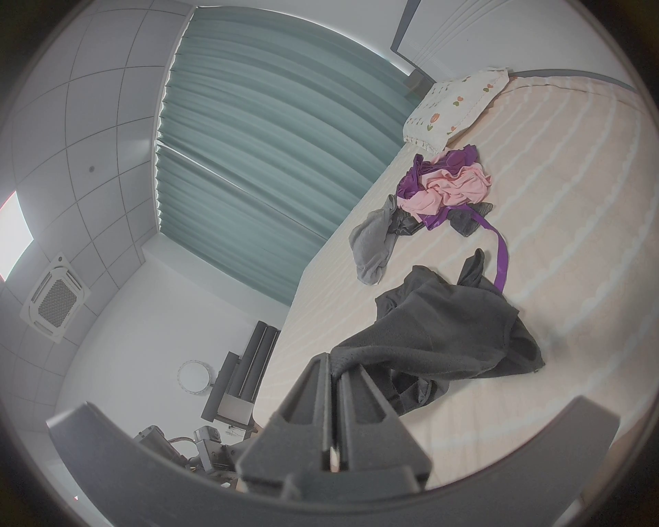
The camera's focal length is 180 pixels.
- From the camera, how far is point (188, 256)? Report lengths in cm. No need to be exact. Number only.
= 254
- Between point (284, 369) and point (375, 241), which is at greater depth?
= point (284, 369)
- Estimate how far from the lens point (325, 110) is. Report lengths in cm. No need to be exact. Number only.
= 117
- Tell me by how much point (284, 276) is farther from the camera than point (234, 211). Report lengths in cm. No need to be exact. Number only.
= 65
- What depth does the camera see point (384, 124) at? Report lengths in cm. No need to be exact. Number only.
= 118
